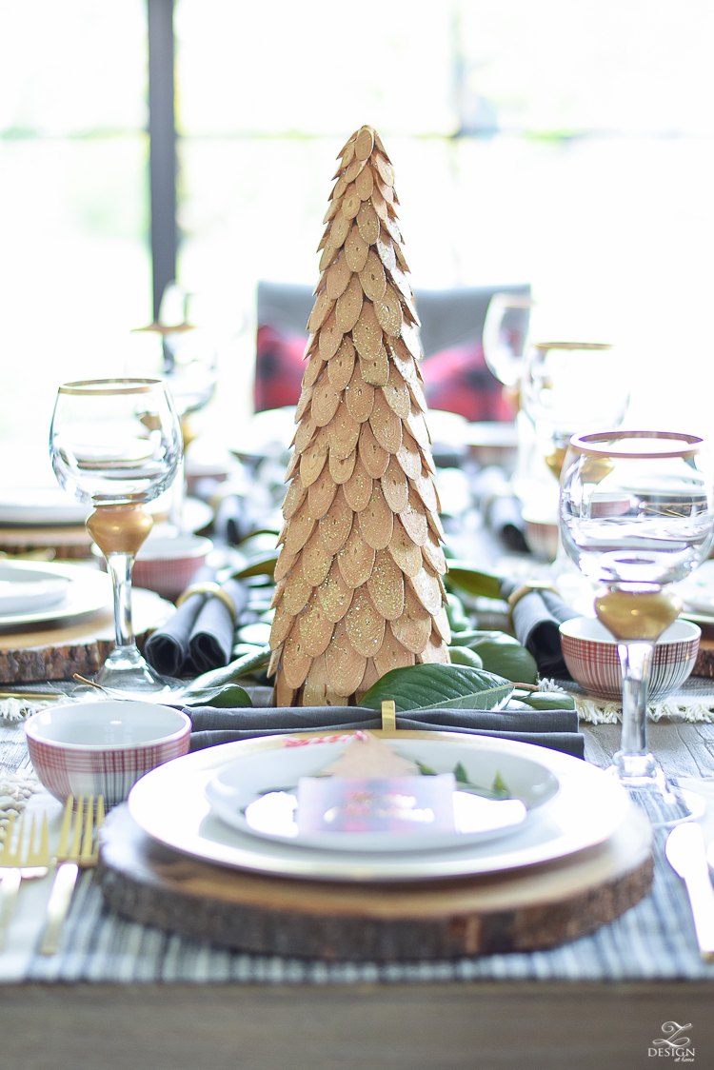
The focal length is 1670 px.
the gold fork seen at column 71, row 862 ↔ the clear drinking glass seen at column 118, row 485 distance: 39.2cm
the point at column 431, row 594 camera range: 118.3cm
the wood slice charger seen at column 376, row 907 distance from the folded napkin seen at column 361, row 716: 28.7cm
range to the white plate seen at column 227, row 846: 86.5cm
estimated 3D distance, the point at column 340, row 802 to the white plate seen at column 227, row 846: 7.3cm
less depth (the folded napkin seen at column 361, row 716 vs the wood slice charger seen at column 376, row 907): The wood slice charger
